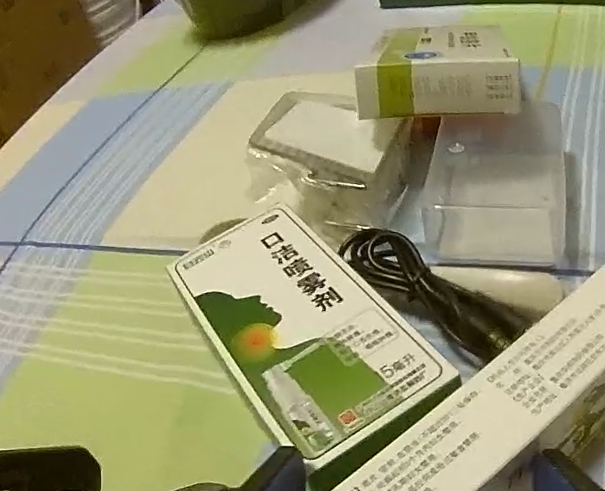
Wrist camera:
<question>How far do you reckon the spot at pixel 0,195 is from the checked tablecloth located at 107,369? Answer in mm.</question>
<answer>231 mm</answer>
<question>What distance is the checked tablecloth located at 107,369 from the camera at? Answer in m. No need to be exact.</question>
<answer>0.26 m</answer>
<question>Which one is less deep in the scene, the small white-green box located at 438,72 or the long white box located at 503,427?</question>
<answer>the long white box</answer>
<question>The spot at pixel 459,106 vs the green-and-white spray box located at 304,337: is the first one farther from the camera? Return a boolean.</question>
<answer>true</answer>
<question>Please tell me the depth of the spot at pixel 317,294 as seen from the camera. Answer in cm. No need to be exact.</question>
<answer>21 cm</answer>
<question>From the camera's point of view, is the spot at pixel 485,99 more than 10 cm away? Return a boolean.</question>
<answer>true</answer>
